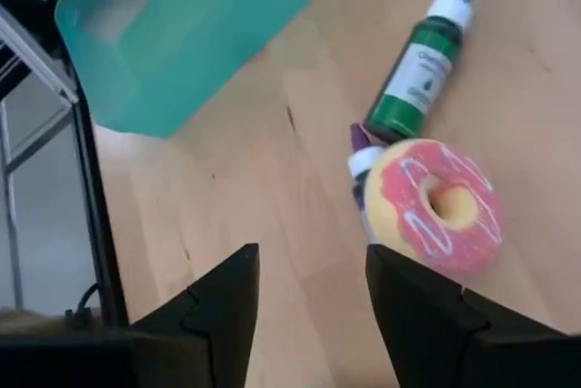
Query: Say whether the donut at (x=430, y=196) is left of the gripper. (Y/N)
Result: N
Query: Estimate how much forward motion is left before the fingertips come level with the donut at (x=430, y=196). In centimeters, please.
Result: 9.0 cm
